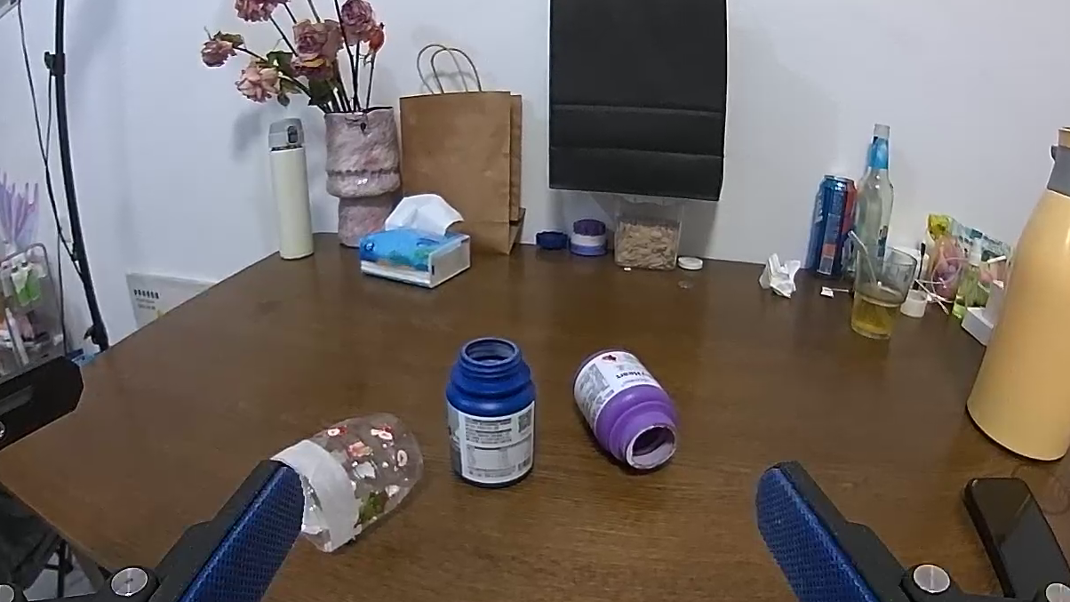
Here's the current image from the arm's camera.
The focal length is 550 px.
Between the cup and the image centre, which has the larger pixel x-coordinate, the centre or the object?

The object.

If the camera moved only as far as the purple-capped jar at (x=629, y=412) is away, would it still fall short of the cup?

Yes.

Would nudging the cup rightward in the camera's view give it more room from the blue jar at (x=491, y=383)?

Yes.

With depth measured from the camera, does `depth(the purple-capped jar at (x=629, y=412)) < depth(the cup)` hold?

Yes.

